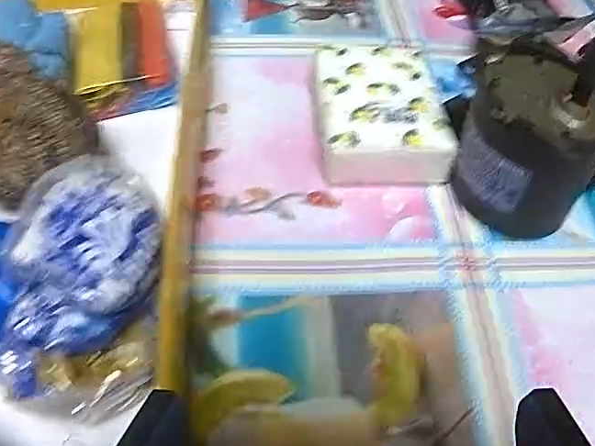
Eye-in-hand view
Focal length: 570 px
Q1. Which piece, right or left, would the dark motor at x=519, y=144 land in if the picture were sliced top to bottom at a point between the lemon-print napkin pack at x=381, y=111 and the dark motor at x=519, y=144?
A1. Right.

Q2. One statement says the gold-rimmed box at x=186, y=126 is right of the image centre; another says it is left. Which should be accepted, the second or the first?
A2. The second.

Q3. In a left-to-right scan of the image, is the dark motor at x=519, y=144 met before or after the midpoint?
A3. After.

Q4. If you read the image row by row starting at the top edge, which of the blue-and-white patterned pouch at x=87, y=234 or the dark motor at x=519, y=144 comes up first?
A4. The dark motor.

Q5. Suppose the lens is sharp at the distance of the blue-and-white patterned pouch at x=87, y=234. Is the lemon-print napkin pack at x=381, y=111 blurry from being behind the focus or in front of the focus?
A5. Behind the focus.

Q6. If the camera's view of one object were obstructed by the other after lining them up, which would be getting obstructed, the blue-and-white patterned pouch at x=87, y=234 or the lemon-print napkin pack at x=381, y=111?
A6. The lemon-print napkin pack.

